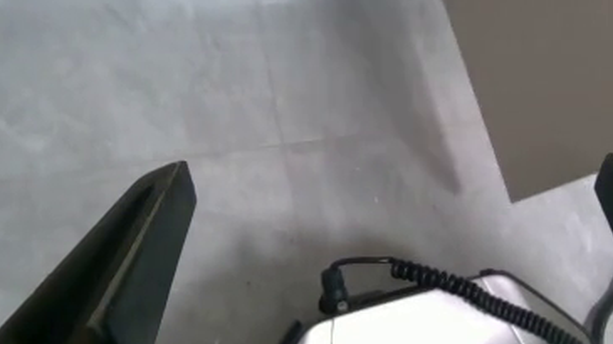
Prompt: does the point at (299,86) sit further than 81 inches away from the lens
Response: No

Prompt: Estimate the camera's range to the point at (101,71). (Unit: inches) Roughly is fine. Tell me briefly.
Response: Roughly 31 inches.

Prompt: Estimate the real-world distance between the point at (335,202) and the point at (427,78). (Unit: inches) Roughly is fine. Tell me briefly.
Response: roughly 10 inches

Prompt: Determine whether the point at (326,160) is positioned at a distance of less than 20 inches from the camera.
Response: No

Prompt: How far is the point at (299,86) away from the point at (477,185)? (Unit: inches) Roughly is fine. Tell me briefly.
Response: About 12 inches apart.

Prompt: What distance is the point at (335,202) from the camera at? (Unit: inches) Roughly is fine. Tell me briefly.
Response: The point at (335,202) sits about 31 inches away.

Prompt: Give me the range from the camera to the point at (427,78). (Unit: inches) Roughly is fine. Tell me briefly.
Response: About 35 inches.

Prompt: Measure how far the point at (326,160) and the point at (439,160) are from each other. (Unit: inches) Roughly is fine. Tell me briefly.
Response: Around 7 inches.

